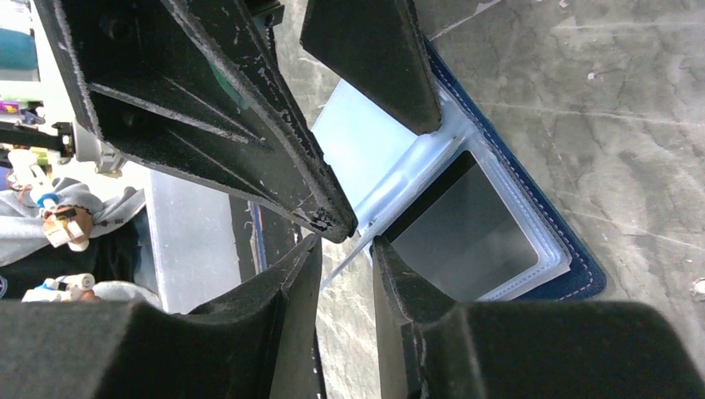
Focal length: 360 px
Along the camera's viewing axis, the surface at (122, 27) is 0.09 m out.
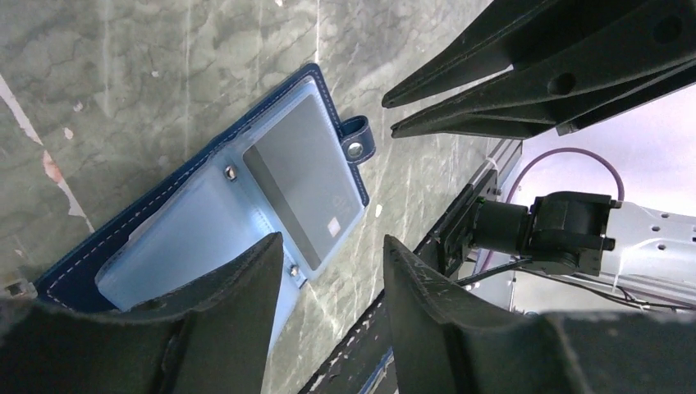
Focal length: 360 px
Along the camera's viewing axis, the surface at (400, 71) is 0.27 m out.
